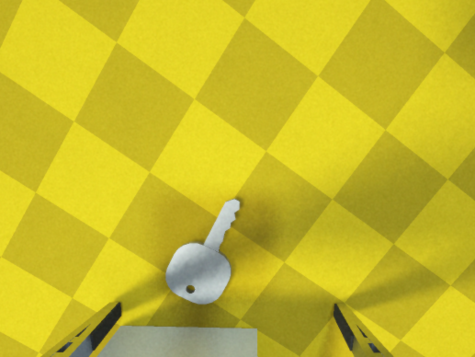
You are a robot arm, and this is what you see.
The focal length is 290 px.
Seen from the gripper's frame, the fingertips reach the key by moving 1.0 centimetres left, 2.3 centimetres up and 0.1 centimetres back.
